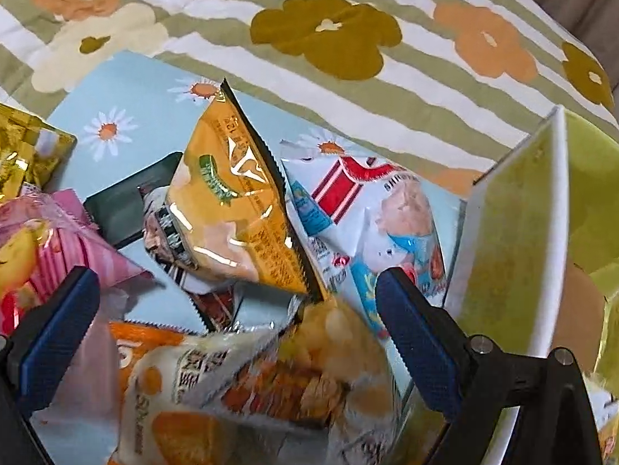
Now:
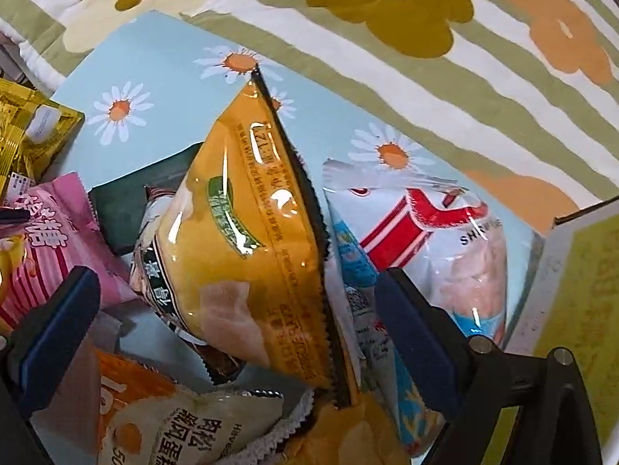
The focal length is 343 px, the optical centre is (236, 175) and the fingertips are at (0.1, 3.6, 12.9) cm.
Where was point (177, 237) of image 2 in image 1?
[182, 195]
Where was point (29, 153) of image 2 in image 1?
[36, 167]
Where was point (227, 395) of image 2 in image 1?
[227, 336]
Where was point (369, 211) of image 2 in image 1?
[314, 172]
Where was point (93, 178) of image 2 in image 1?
[87, 190]
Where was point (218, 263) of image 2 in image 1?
[212, 210]
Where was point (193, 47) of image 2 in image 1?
[166, 78]
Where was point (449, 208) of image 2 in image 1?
[373, 166]
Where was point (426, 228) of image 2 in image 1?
[357, 181]
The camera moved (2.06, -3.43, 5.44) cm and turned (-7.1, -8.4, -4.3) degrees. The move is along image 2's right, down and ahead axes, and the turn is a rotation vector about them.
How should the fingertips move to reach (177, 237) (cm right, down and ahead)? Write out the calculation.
In image 1: (182, 195)
Lens distortion: small
Without the rotation = (182, 195) rotated by (7.1, 8.4, 4.3) degrees = (233, 150)
Parallax in y = 150 - 237 = -87 px
Pixels from centre = 150 - 175 = -25 px
Depth = (focal length * move down - pixels from centre * move ahead) / parallax = (343 * (-3.43) - (-25) * 5.44) / (-87) = (-1176.49 - (-136)) / (-87) = -1040.49 / (-87) = 12.0 cm
Right of the camera = (x - centre x) * depth / focal length = (177 - 236) * 12.0 / 343 = -2.1 cm
Down from the camera = (y - centre y) * depth / focal length = (237 - 175) * 12.0 / 343 = 2.2 cm
Offset = (right, down, depth) - fingertips = (-2.1, 2.2, 12.0) - (0.1, 3.6, 12.9) = (-2.2, -1.4, -0.9) cm
Would the fingertips close on that exact spot? maybe
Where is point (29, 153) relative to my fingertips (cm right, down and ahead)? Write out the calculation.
In image 1: (36, 167)
Lens distortion: large, but it has little effect on this depth
Without the rotation = (36, 167) rotated by (7.1, 8.4, 4.3) degrees = (99, 114)
Parallax in x = 99 - 29 = 70 px
Pixels from centre = 99 - 236 = -137 px
Depth = (focal length * move right - pixels from centre * move ahead) / parallax = (343 * 2.06 - (-137) * 5.44) / 70 = (706.58 - (-745.28)) / 70 = 1451.86 / 70 = 20.7 cm
Right of the camera: about -14.4 cm
Down from the camera: about -1.5 cm
Offset = (right, down, depth) - fingertips = (-14.4, -1.5, 20.7) - (0.1, 3.6, 12.9) = (-14.5, -5.1, 7.8) cm
Would the fingertips close on that exact spot? no
